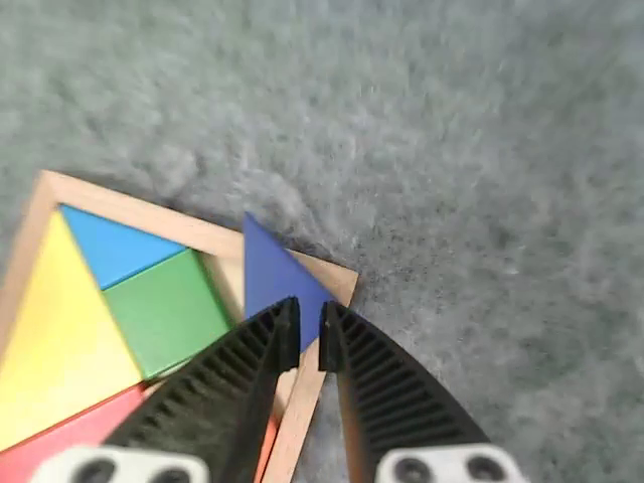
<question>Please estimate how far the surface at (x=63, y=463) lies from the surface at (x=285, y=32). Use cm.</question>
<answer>15.8 cm.</answer>
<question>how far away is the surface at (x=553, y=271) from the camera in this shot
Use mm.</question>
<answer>177 mm.</answer>
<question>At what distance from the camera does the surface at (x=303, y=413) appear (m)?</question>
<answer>0.167 m.</answer>
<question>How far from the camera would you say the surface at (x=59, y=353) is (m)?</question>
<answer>0.169 m.</answer>
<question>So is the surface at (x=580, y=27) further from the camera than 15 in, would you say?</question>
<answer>No.</answer>
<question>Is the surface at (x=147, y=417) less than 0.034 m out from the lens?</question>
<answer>No.</answer>
